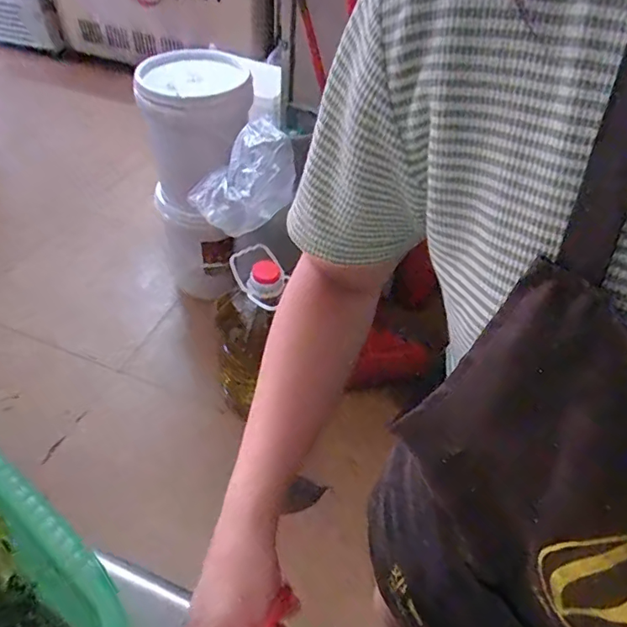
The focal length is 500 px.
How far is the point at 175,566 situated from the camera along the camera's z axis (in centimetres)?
125.0

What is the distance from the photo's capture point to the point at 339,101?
0.277 meters

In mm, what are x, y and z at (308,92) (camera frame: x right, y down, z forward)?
(-14, -583, 1333)

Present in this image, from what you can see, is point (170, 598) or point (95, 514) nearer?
point (170, 598)

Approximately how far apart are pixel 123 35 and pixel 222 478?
2.171 metres

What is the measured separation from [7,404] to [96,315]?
358 mm

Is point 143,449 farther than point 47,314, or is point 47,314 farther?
point 47,314

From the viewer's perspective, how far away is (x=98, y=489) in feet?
4.271

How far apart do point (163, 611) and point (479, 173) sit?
40.9cm

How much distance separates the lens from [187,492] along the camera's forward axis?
137.7cm

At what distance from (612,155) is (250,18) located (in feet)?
8.321

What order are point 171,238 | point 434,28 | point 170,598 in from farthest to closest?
1. point 171,238
2. point 170,598
3. point 434,28

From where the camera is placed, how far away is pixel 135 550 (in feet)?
4.102

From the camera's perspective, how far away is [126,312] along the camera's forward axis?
5.442 ft

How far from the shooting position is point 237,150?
1126 millimetres

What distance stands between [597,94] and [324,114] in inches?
5.88

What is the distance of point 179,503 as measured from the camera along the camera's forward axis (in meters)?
1.353

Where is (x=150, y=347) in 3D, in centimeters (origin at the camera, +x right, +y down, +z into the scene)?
(-50.7, 10.6, 157.3)

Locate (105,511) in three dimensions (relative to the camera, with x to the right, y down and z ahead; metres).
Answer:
(-0.528, 0.503, 1.281)

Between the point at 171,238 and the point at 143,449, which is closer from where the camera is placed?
the point at 143,449

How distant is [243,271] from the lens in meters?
1.214

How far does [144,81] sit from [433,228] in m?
1.216

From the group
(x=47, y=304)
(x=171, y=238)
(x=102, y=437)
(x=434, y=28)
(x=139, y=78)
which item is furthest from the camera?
(x=171, y=238)
